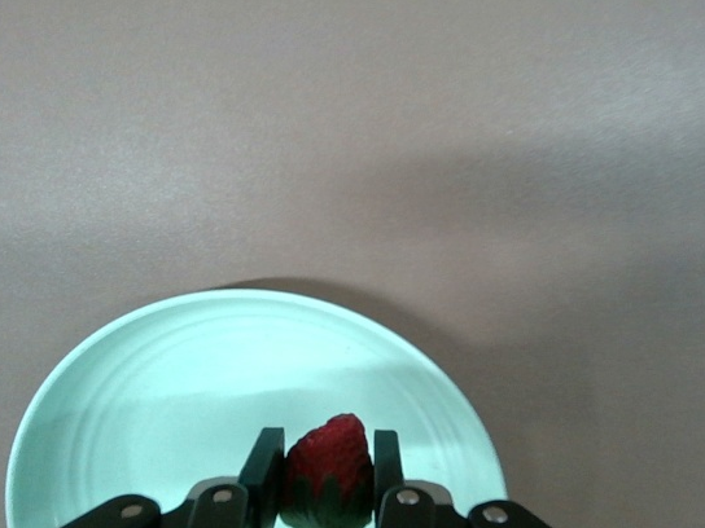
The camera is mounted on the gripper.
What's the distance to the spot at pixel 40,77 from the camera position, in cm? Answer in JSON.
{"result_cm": 20}

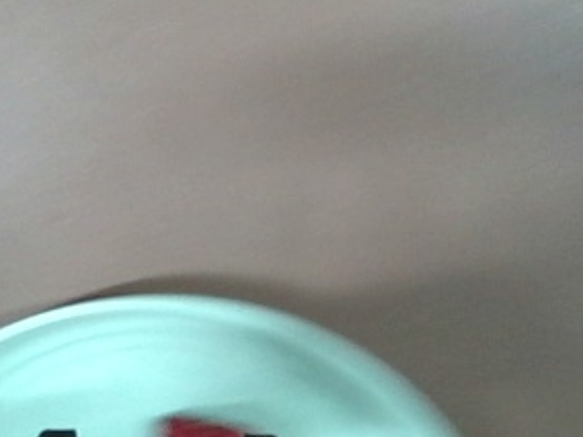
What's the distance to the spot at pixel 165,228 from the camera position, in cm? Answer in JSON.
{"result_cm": 24}

